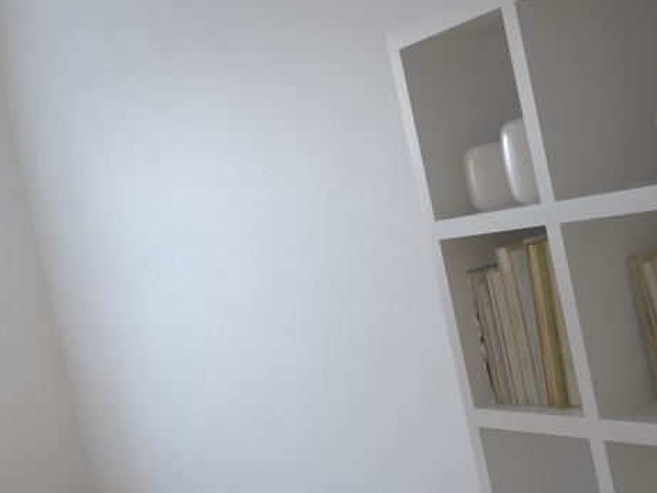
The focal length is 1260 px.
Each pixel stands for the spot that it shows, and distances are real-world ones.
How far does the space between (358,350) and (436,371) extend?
0.41m

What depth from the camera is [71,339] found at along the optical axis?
6.60 metres

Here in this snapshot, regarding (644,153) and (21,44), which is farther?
(21,44)

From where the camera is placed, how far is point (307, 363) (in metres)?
4.18

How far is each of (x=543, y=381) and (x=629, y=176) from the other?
1.48 feet

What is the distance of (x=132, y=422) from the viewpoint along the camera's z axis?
597 cm

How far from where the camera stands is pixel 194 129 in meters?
4.60

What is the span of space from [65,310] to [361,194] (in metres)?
3.32

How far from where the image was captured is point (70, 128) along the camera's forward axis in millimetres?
5865

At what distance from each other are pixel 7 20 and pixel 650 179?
4.66 meters

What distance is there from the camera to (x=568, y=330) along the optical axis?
2.40 meters

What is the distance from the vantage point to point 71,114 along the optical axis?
19.0ft

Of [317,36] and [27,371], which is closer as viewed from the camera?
[317,36]

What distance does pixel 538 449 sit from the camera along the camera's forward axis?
110 inches

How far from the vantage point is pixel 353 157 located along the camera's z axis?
365 centimetres

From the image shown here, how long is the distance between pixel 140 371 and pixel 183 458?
493mm

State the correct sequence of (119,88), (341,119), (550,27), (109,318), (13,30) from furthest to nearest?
(13,30) → (109,318) → (119,88) → (341,119) → (550,27)

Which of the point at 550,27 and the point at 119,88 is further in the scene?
the point at 119,88

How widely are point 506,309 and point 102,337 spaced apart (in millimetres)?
3779

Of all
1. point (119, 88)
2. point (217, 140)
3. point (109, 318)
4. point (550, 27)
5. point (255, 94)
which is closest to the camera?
point (550, 27)

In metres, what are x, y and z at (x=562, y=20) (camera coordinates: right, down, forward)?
(0.42, -0.41, 2.40)

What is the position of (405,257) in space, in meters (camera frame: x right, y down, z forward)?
(0.21, 0.03, 3.52)

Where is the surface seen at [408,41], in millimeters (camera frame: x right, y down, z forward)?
(161, -421, 2661)
